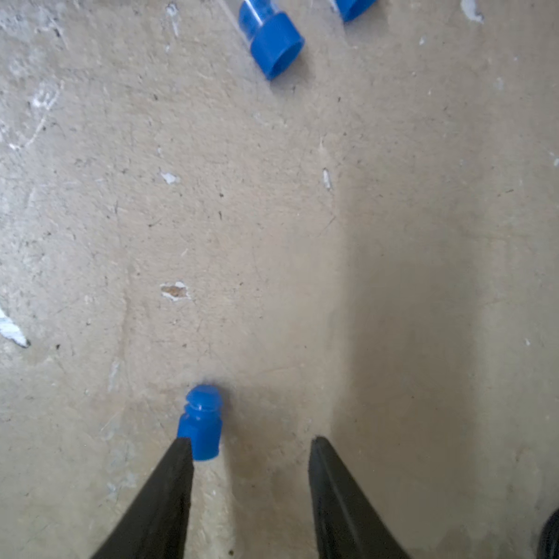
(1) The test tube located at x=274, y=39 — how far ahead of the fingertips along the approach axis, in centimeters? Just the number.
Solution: 6.0
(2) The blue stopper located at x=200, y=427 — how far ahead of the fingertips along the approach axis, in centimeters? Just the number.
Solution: 1.2
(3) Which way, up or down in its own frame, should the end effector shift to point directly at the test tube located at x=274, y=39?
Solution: up
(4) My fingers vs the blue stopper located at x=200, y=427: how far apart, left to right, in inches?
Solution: left 0.7
